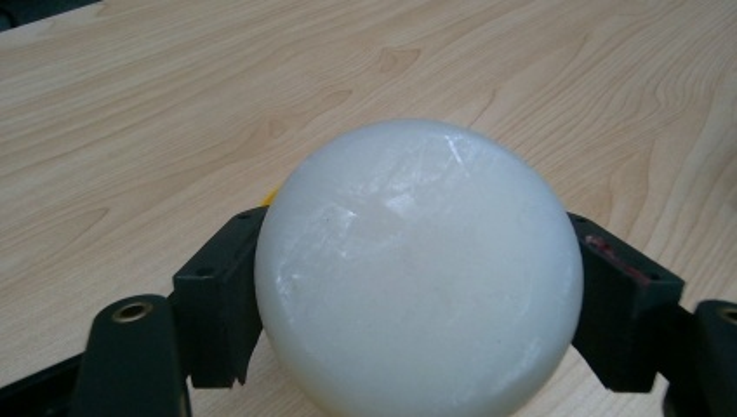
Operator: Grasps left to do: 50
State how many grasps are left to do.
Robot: There are 50 grasps left to do.
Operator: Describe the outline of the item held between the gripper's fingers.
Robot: It has a rounded, nearly circular outline.
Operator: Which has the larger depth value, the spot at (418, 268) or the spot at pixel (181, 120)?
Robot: The spot at pixel (181, 120).
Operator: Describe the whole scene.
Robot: A dark gripper holds a smooth, whitish rounded object between its two fingers. Beneath it is a light surface with a wood-grain pattern, and a small bit of something yellow peeks out from behind the object on the left.
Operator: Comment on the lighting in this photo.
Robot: The lighting is rather dim and soft, with a few pale highlights on the shiny surface in the middle.
